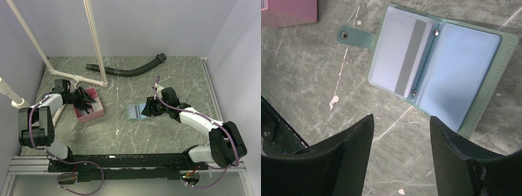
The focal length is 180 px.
Relative to the fingertips, the closer of the pink box at x=284, y=17 and the striped card at x=403, y=57 is the striped card.
With respect to the gripper tips, the lateral displacement of the light-blue card holder at x=460, y=69 is 2.2 in to the right.
Projected onto the approach axis, the distance from the fingertips to the light-blue card holder at x=460, y=69 comes to 1.8 in.
